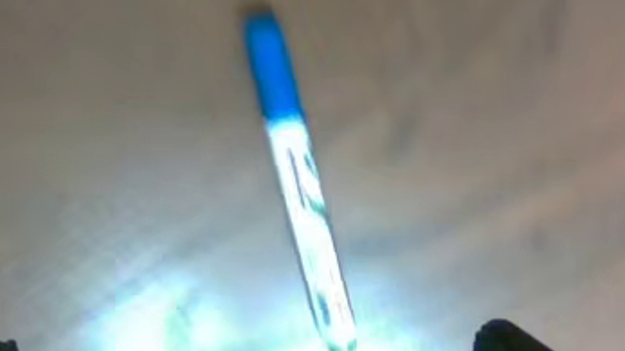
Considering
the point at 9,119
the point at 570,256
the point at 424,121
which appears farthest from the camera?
the point at 570,256

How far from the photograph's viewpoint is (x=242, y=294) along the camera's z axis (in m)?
0.249

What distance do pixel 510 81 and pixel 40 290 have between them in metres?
0.212

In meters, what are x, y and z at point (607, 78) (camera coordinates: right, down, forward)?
(0.117, -0.039, 0.254)

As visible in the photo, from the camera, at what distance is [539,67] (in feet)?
0.815

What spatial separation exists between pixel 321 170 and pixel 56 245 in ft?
0.375

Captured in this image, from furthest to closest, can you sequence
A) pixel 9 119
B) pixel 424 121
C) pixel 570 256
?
pixel 570 256, pixel 424 121, pixel 9 119

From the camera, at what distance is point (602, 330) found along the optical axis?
11.00 inches

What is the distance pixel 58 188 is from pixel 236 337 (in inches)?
3.91

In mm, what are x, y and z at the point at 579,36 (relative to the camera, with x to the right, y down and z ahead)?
(104, -55, 248)

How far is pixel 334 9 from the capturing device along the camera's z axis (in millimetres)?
230

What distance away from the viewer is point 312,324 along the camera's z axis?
0.257 m

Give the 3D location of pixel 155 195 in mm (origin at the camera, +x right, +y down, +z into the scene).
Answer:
(-64, 8, 234)

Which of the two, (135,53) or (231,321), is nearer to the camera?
(135,53)

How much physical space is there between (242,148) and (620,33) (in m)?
0.157

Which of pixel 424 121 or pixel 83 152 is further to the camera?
pixel 424 121

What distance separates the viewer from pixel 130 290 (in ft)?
0.789

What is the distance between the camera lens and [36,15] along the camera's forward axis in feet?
0.692

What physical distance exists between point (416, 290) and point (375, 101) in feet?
0.276

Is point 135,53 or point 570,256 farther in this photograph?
point 570,256

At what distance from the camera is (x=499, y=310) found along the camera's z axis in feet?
0.884

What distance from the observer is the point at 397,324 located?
0.263 meters

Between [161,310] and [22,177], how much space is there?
81 mm
